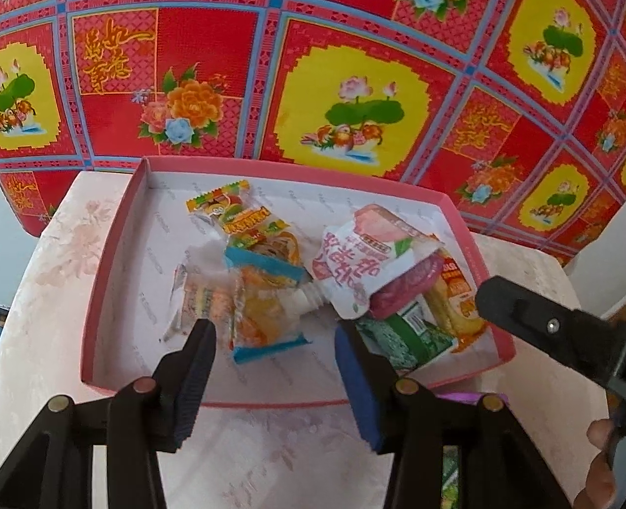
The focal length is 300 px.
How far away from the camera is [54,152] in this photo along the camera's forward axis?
0.184m

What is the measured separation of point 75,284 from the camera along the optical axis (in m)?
0.149

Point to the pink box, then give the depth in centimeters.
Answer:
[98, 308], 12.9 centimeters

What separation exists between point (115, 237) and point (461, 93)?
268 millimetres

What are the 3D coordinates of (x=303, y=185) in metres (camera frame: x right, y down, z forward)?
(-0.007, -0.057, 0.247)

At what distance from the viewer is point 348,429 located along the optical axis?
15.6cm

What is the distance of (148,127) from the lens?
0.191 meters

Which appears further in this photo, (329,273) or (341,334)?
(329,273)

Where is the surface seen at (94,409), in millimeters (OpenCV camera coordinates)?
(-59, 45, 60)

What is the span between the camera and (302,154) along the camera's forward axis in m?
0.233

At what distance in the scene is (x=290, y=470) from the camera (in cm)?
13.2

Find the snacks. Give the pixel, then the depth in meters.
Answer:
[266, 303], 0.165 meters

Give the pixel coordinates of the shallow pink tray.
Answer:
(108,258)

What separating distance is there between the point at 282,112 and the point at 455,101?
0.453 feet

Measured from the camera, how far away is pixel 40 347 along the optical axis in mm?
117

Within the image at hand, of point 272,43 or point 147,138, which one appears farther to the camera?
point 147,138

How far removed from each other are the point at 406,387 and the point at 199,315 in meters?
0.114

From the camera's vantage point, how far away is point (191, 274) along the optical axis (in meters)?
0.158

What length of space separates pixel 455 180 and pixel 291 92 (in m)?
0.176
